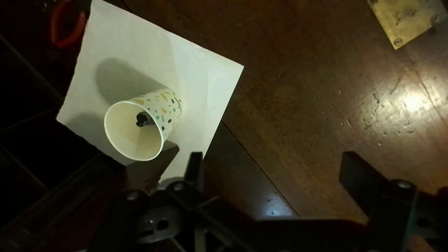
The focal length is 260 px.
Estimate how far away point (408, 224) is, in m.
0.08
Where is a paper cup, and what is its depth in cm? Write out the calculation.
Position in the image: (137, 141)
Edges: (137, 97), (156, 156)
Size in the image = √((156 − 137)² + (156 − 97)²) = 62 px
True size ≈ 8.5 cm
Distance from the camera = focal length × true size ÷ size in the image = 260 × 8.5 ÷ 62 = 35.6 cm
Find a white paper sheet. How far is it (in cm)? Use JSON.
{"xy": [137, 60], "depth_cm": 42.5}
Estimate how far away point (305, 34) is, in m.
0.36
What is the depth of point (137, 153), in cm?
37.5
